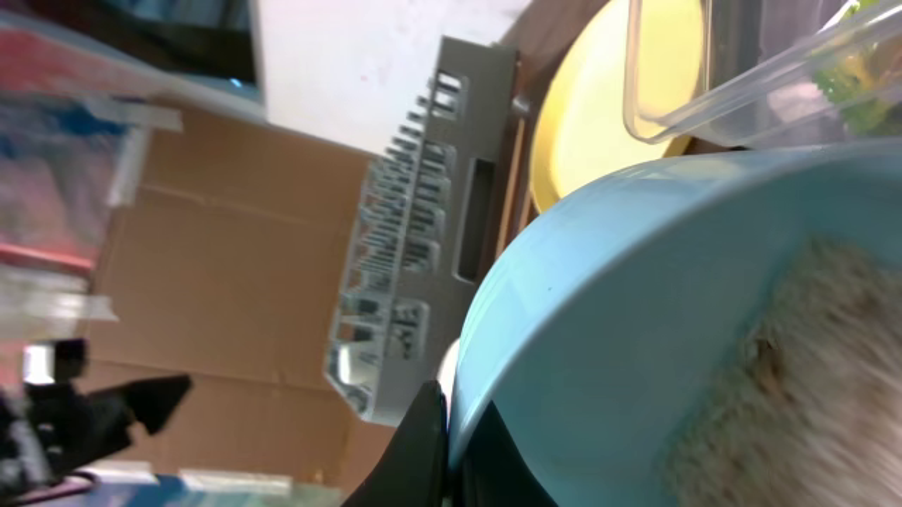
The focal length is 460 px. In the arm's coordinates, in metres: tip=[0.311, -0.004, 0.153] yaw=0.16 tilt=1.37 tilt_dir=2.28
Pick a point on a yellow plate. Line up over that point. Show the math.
Yellow plate: pixel (584, 142)
Where the gripper would land: (755, 447)
Gap right in the image ~ -0.120 m
Gap up in the image ~ 0.256 m
Image right, in the arm's axes = (cos(yaw), sin(yaw)) = (cos(0.16), sin(0.16)) = (0.987, 0.159)
Image up, in the arm's axes = (-sin(yaw), cos(yaw)) = (-0.159, 0.987)
Move = gap right * image right + gap up * image up = -0.120 * (0.987, 0.159) + 0.256 * (-0.159, 0.987) = (-0.159, 0.234) m
Goal = tip + move = (0.311, -0.004) + (-0.159, 0.234) = (0.152, 0.230) m
Distance to move = sqrt((-0.159)**2 + 0.234**2) = 0.283 m
Lined up already (within 0.02 m)? 0.283 >= 0.02, so no
